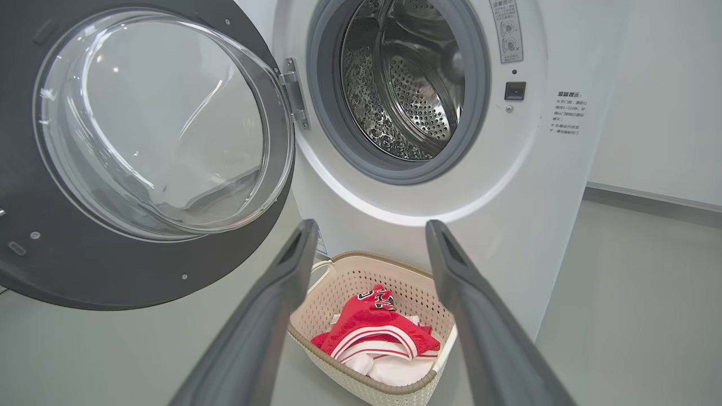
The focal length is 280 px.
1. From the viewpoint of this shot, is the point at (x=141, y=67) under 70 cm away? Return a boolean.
True
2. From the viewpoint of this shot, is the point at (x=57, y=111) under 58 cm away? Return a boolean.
True
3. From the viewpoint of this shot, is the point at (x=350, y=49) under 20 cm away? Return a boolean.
False
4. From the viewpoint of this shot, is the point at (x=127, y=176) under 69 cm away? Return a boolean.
True
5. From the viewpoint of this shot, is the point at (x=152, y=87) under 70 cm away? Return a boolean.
True
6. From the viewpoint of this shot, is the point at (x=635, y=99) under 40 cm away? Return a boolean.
False
